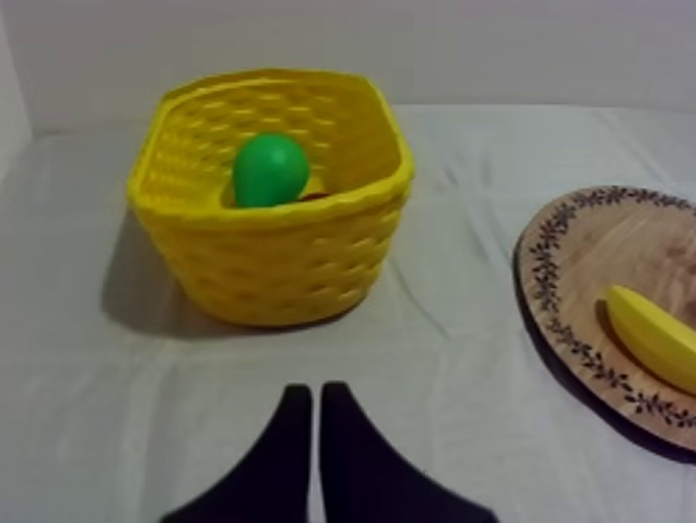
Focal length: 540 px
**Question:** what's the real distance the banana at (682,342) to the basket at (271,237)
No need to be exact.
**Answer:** About 28 cm apart.

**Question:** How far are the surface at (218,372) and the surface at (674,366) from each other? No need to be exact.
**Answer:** About 31 cm apart.

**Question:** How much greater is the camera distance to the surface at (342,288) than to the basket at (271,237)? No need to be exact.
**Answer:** Close to 5 cm.

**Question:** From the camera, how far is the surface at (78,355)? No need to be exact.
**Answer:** 35 cm from the camera.

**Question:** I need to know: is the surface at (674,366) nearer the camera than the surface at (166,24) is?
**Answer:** yes

